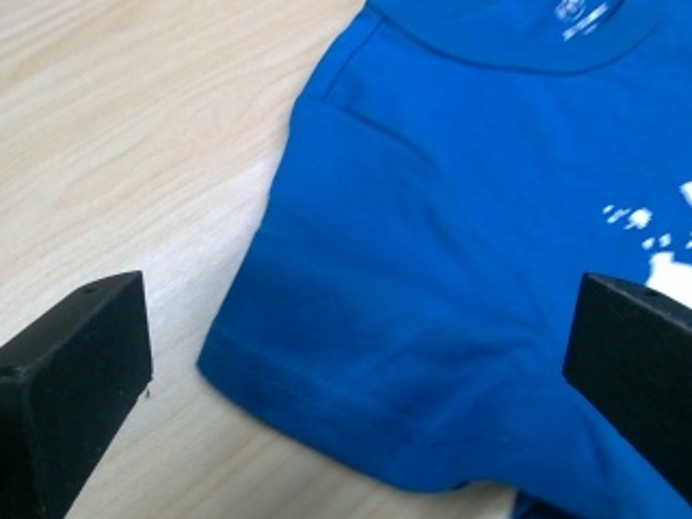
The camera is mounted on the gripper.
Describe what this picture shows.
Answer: A blue short-sleeved shirt with white printing lies on a pale wood-grain surface, with a dark gripper jaw at each side of the view.
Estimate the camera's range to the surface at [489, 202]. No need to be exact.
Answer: 6 inches.
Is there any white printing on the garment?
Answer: Yes, there are white printed marks on it.
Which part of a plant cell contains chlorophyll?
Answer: The chloroplasts
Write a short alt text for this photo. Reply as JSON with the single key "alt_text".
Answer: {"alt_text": "Blue T-shirt on a light wooden surface between two black gripper jaws"}
